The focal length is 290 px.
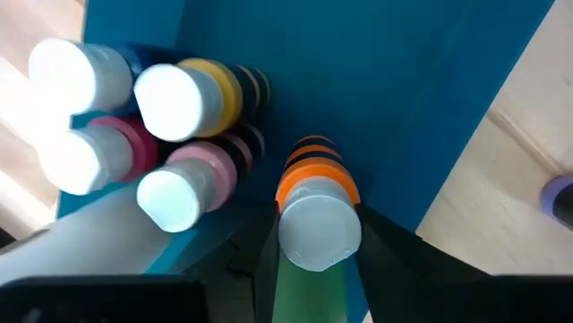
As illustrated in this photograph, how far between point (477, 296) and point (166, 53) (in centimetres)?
16.5

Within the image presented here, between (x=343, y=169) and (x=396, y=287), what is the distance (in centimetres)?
5.8

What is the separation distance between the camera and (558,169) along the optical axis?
0.605 ft

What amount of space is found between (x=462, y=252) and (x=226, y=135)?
18.6 cm

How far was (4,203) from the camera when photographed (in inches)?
10.01

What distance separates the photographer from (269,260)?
77mm

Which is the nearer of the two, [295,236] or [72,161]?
[295,236]

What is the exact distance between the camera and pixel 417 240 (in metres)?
0.07

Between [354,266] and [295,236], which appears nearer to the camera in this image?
[295,236]

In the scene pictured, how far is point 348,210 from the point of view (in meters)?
0.09

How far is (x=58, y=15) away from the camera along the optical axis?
20.3 centimetres

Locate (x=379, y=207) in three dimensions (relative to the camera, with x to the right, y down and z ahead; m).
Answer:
(0.059, 0.028, 0.190)

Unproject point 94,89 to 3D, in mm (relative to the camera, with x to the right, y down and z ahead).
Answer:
(-72, -28, 106)

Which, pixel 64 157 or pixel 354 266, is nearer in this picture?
pixel 64 157

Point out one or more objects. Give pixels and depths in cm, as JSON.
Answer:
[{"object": "orange-banded bottle", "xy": [315, 215], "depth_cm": 8.9}]

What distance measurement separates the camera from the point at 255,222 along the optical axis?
87 mm

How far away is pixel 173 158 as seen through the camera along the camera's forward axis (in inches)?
4.97
